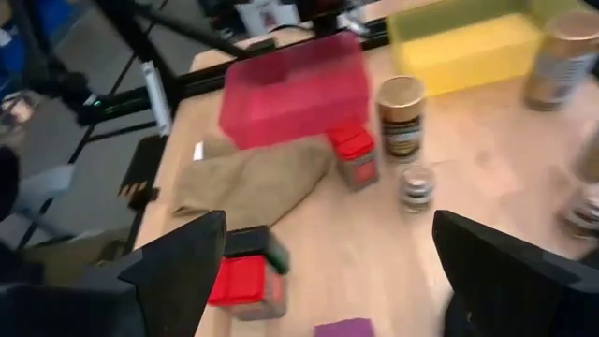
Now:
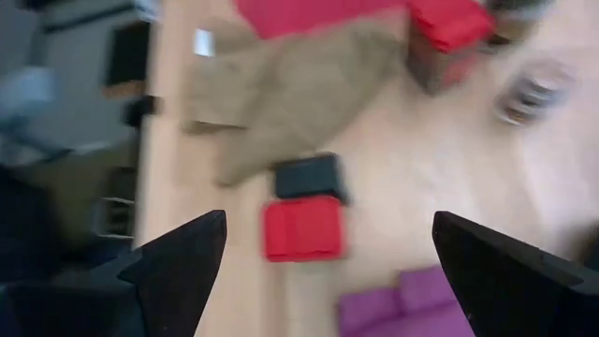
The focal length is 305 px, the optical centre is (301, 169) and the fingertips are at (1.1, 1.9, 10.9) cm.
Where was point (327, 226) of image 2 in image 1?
[254, 277]
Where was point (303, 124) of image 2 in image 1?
[259, 209]
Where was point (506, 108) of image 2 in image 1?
[402, 199]
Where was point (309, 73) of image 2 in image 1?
[265, 172]
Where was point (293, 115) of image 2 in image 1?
[251, 202]
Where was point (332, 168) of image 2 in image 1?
[264, 236]
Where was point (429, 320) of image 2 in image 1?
out of view
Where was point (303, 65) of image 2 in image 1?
[262, 167]
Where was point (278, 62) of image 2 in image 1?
[246, 164]
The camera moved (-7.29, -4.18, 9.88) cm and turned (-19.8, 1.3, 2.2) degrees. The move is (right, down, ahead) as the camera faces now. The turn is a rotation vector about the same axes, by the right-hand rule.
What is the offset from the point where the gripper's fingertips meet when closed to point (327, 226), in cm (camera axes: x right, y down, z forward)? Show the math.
Same point in image 1: (254, 277)
Lens distortion: small
Corrected for the turn = (254, 277) rotated by (19.8, -1.3, -2.2) degrees = (252, 169)
Parallax in x = 252 - 327 = -75 px
Pixels from centre = 252 - 301 = -49 px
Depth = (focal length * move right - pixels from centre * move ahead) / parallax = (305 * (-7.29) - (-49) * 9.88) / (-75) = (-2223.45 - (-484.12)) / (-75) = -1739.33 / (-75) = 23.2 cm
Right of the camera = (x - centre x) * depth / focal length = (327 - 301) * 23.2 / 305 = 2.0 cm
Down from the camera = (y - centre y) * depth / focal length = (226 - 169) * 23.2 / 305 = 4.3 cm
From the fingertips = (right, down, depth) - fingertips = (2.0, 4.3, 23.2) - (1.1, 1.9, 10.9) = (0.9, 2.4, 12.3) cm
Would closing now pinch that exact spot? no
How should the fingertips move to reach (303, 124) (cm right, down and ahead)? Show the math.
Same point in image 1: (259, 209)
Lens distortion: small
Corrected for the turn = (259, 209) rotated by (19.8, -1.3, -2.2) degrees = (251, 104)
Parallax in x = 251 - 303 = -52 px
Pixels from centre = 251 - 301 = -50 px
Depth = (focal length * move right - pixels from centre * move ahead) / parallax = (305 * (-7.29) - (-50) * 9.88) / (-52) = (-2223.45 - (-494)) / (-52) = -1729.45 / (-52) = 33.3 cm
Right of the camera = (x - centre x) * depth / focal length = (303 - 301) * 33.3 / 305 = 0.2 cm
Down from the camera = (y - centre y) * depth / focal length = (124 - 169) * 33.3 / 305 = -4.9 cm
From the fingertips = (right, down, depth) - fingertips = (0.2, -4.9, 33.3) - (1.1, 1.9, 10.9) = (-0.9, -6.8, 22.4) cm
Would closing now pinch that exact spot? no
